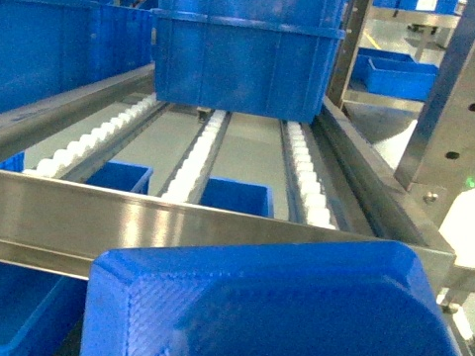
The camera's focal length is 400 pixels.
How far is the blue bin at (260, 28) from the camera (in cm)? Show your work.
Real span ≈ 32.8 cm
Edges: (157, 17), (341, 37)
Span in the image = √((341 − 157)² + (37 − 17)²) = 185 px
Depth = focal length × real span ÷ span in the image = 400 × 32.8 ÷ 185 = 70.9 cm
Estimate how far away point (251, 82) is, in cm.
74.8
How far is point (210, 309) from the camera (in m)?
0.067
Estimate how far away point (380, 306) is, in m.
0.067
